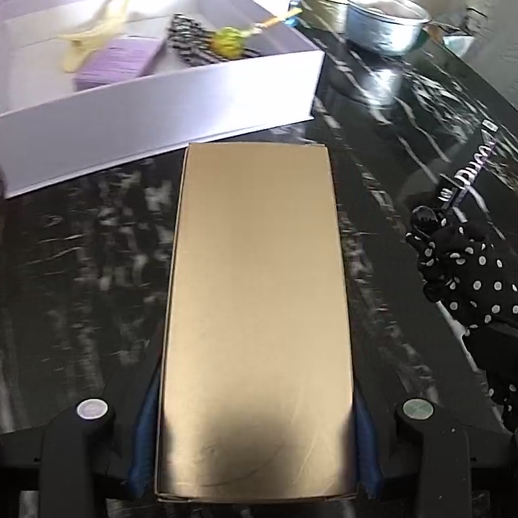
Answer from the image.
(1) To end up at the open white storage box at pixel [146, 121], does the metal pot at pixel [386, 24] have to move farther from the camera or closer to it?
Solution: closer
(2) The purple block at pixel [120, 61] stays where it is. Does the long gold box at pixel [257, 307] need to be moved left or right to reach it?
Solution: left
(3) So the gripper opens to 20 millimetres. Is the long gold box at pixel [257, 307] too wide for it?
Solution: yep
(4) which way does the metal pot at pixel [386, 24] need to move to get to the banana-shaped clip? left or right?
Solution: left
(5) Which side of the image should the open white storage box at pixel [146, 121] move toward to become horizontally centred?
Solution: right
